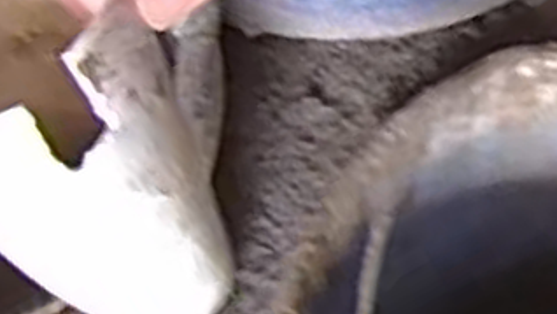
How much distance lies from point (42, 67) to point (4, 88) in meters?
0.012

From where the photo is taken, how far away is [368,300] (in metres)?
0.409

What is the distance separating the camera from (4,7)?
330 millimetres

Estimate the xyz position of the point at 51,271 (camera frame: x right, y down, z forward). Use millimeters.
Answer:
(-57, 29, 307)

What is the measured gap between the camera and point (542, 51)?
1.729 ft

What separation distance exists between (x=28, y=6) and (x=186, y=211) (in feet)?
0.248

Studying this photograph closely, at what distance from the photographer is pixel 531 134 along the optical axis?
1.923ft

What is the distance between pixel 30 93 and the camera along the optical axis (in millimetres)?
337

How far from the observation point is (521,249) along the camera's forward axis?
712 mm

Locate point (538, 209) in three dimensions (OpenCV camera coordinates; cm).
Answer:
(14.4, 2.9, 66.2)

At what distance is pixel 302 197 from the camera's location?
0.861m

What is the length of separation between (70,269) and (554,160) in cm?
36.0

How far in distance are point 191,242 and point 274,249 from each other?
53.1cm

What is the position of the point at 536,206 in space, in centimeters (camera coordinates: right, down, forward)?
(14.3, 2.7, 65.8)

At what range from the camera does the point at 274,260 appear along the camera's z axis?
0.840 m

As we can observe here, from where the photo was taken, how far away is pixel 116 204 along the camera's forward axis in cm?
29.4
